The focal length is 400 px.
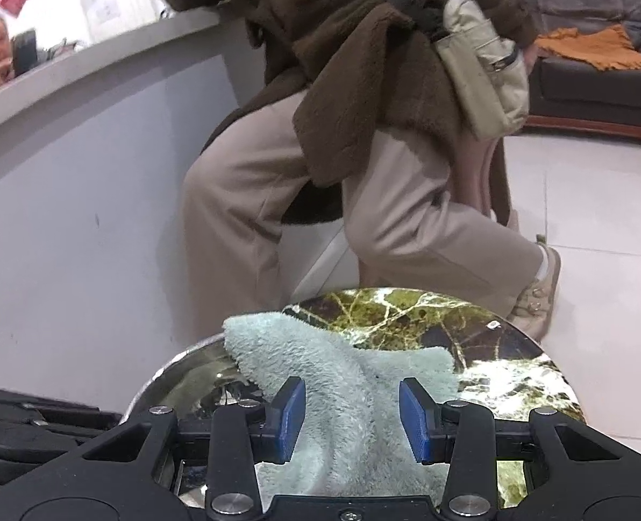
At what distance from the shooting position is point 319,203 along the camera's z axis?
0.833m

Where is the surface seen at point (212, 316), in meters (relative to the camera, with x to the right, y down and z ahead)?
(-0.221, 0.110, 0.792)

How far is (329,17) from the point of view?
1.883 ft

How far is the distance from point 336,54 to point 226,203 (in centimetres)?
31.4

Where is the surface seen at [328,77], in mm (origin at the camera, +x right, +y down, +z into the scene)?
(8, -271, 554)

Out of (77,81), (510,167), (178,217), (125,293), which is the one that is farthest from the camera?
(510,167)

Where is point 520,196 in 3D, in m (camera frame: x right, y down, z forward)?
(0.731, -0.249, 1.346)

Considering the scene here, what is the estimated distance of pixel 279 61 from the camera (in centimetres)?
72.2

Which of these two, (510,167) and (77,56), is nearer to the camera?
(77,56)

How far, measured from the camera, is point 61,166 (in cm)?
56.0

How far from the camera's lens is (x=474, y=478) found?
0.200ft

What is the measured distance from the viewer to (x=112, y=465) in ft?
0.204

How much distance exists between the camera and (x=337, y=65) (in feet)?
1.785

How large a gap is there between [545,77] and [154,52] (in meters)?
1.664

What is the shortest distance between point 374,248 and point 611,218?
1031 mm

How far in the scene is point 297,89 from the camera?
69.8 cm

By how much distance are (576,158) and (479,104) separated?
1.301m

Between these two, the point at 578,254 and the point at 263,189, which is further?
the point at 578,254

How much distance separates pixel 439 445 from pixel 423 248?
1.823ft

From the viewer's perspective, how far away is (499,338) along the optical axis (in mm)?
246

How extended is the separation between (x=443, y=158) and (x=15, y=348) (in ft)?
2.487

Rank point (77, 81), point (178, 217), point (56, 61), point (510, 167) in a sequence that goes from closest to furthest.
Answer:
point (56, 61), point (77, 81), point (178, 217), point (510, 167)

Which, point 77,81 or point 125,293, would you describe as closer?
point 77,81
